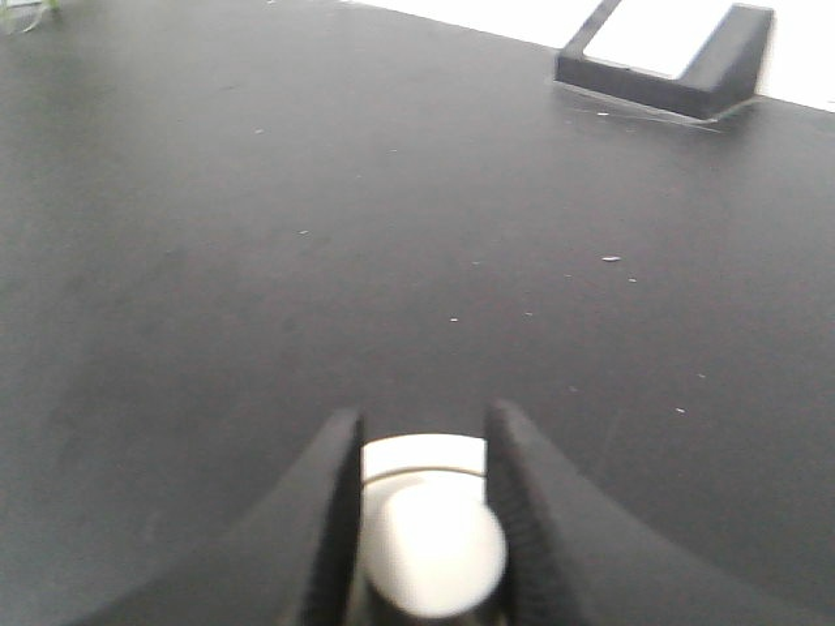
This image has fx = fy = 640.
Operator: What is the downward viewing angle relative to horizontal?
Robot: 38 deg
